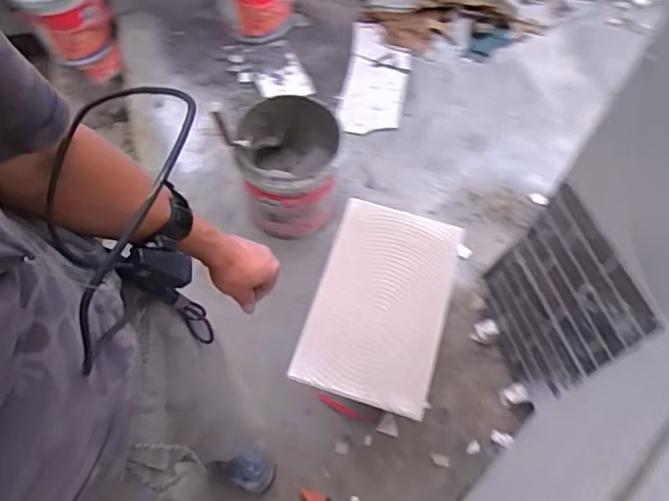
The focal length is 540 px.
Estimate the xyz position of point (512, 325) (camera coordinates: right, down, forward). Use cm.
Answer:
(47.4, 20.0, 143.3)

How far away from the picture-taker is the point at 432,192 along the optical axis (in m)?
1.846

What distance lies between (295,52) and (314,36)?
0.129 metres

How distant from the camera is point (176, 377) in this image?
0.610 meters

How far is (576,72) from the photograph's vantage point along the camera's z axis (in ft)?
6.754

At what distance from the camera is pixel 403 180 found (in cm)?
186.2

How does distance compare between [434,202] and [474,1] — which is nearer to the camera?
[434,202]

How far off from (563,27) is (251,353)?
1.840m

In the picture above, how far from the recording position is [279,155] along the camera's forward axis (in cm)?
167.4

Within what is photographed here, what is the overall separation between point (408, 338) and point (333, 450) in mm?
408

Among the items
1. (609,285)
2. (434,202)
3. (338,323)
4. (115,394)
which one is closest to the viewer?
(115,394)

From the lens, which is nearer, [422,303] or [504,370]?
[422,303]

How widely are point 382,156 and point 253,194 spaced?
591 millimetres

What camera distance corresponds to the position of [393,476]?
4.559 feet

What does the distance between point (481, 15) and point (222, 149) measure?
4.013 feet

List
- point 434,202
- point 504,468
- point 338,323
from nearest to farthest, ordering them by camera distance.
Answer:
point 338,323, point 504,468, point 434,202

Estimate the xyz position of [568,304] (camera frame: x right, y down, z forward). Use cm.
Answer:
(51.0, 11.7, 117.1)

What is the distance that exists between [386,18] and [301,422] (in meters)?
1.631

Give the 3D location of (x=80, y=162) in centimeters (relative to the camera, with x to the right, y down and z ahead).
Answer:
(-20.5, -7.1, 43.0)

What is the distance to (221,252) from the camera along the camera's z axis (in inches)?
23.72

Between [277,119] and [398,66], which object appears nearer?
[277,119]

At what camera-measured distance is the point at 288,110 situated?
1.582m

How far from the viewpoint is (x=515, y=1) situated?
7.572 ft
